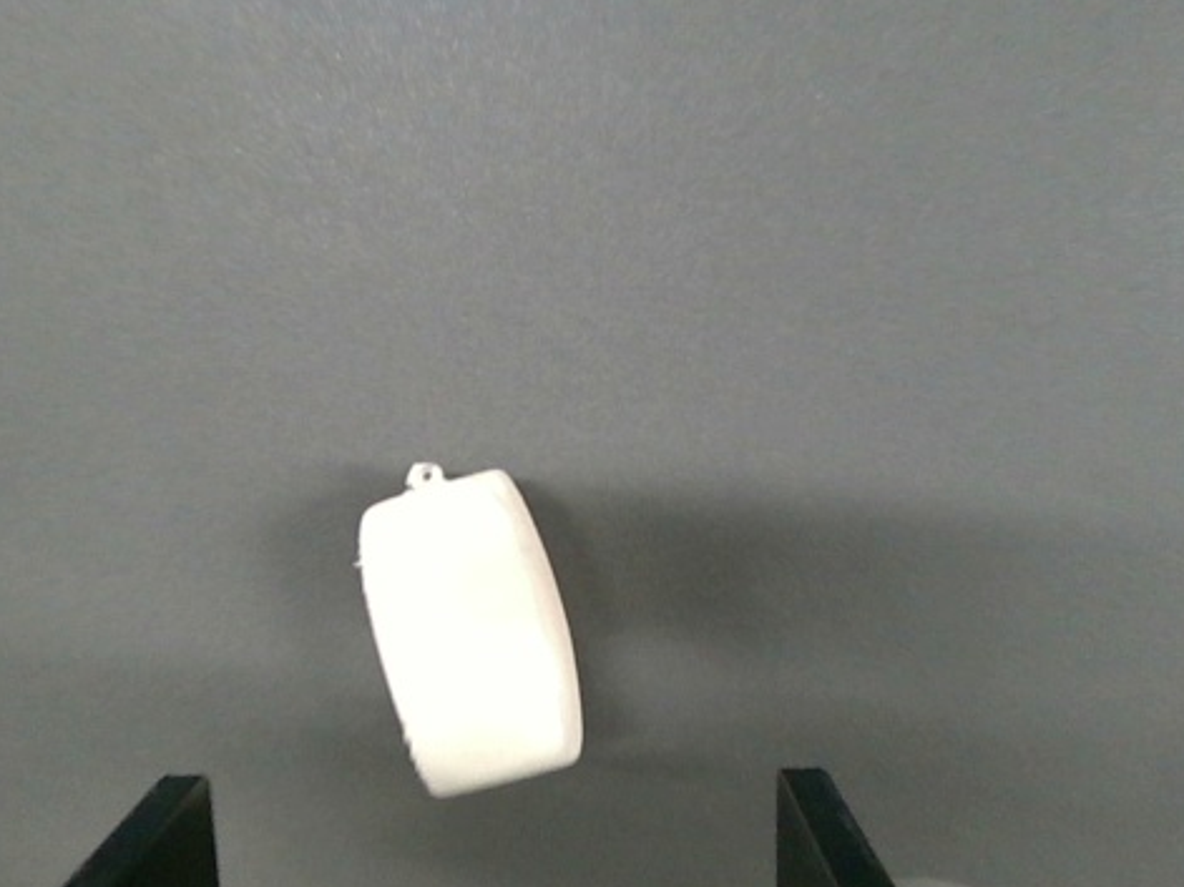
Input: What's the grasp width for the bun (centimetres)? Digits only.
Output: 3.7
Input: How far away from the viewer does the bun sit (centimetres)? Digits only.
Output: 18.5
Input: Longest visible extent of the bun (centimetres)? Digits only.
Output: 7.2
